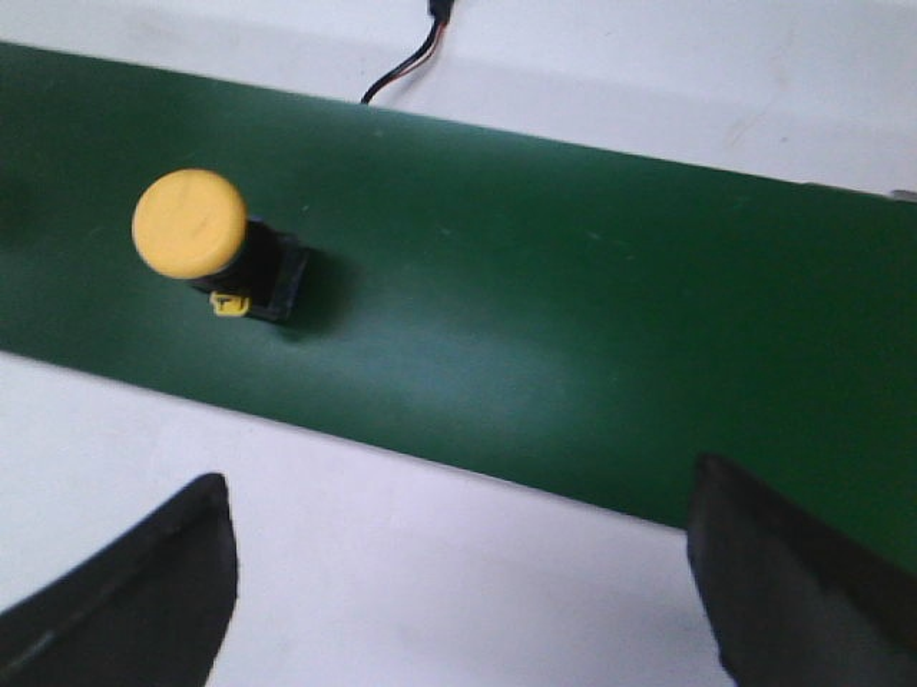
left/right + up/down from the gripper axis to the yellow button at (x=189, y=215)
Go 8.9 cm to the left and 2.5 cm up.
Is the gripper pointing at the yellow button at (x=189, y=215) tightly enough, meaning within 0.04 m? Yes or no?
no
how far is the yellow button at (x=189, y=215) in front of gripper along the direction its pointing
Something like 12.7 cm.
